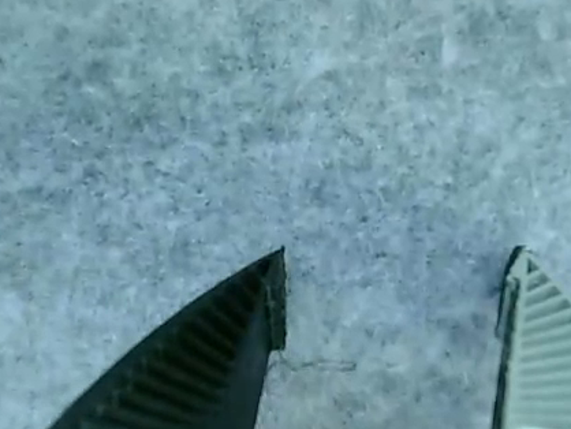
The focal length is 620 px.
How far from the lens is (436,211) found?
4.70 inches

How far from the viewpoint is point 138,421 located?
0.287 feet

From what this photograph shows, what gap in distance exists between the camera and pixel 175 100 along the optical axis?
120 mm

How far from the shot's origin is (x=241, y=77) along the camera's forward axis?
117 mm

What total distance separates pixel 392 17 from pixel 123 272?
0.247 feet

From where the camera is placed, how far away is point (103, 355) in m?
0.140

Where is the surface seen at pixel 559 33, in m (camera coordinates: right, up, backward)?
(0.049, 0.032, -0.106)

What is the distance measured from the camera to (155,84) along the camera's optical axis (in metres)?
0.119

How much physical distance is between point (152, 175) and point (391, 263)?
0.051 metres

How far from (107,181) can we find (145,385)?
0.049m

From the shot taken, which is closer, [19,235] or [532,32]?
[532,32]

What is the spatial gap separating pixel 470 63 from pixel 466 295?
0.152ft

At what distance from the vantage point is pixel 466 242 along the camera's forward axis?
12.0 centimetres

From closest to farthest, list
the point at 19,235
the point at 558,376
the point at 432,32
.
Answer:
the point at 558,376, the point at 432,32, the point at 19,235

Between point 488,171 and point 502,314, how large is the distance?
0.027m

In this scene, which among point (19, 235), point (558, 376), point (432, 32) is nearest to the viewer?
point (558, 376)

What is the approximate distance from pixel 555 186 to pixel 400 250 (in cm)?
3.2

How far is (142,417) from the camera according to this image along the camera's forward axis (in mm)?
88

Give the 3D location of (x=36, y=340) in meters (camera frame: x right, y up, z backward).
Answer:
(-0.054, -0.027, -0.141)

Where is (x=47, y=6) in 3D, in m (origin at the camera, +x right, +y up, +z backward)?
(-0.045, 0.039, -0.118)

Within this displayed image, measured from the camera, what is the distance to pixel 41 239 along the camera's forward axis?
13.3 cm

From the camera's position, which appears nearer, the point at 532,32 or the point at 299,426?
the point at 532,32

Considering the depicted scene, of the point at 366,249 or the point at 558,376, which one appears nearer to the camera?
the point at 558,376
